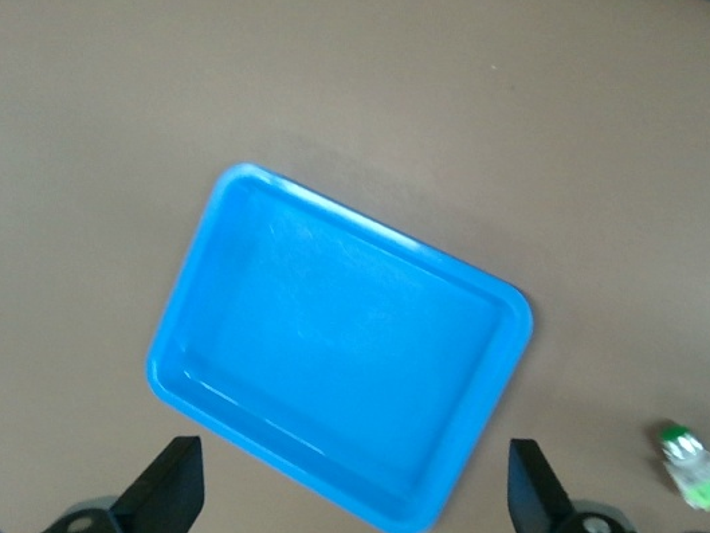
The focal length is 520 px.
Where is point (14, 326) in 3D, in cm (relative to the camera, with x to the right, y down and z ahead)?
(-39.9, 7.1, 63.1)

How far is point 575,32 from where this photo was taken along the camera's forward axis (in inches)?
17.89

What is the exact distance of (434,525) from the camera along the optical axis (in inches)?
19.92

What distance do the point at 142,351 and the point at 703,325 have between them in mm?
562

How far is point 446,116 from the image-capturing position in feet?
1.599

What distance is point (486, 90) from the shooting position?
18.78 inches

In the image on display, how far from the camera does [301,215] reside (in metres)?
0.529

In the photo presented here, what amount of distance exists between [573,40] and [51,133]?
0.561 m

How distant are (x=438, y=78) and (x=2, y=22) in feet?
1.665

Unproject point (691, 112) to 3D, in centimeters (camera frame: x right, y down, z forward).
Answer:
(29.2, -13.4, 43.1)

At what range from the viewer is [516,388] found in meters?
0.480

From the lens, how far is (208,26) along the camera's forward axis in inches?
21.65

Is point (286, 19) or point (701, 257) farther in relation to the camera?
point (286, 19)

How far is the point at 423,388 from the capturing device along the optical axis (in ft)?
1.651

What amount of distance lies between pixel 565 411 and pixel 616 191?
20.6cm

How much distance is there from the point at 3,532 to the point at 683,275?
0.804 m

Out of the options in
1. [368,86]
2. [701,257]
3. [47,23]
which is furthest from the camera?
[47,23]

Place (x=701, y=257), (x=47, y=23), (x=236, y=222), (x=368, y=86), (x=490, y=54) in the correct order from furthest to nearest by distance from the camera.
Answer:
(x=47, y=23) → (x=236, y=222) → (x=368, y=86) → (x=490, y=54) → (x=701, y=257)

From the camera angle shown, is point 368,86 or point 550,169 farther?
point 368,86

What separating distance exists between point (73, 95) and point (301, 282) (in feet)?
1.106

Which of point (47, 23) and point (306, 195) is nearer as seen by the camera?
point (306, 195)

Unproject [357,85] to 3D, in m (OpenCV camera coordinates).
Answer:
(0.003, -0.177, 0.510)

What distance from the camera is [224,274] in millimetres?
556
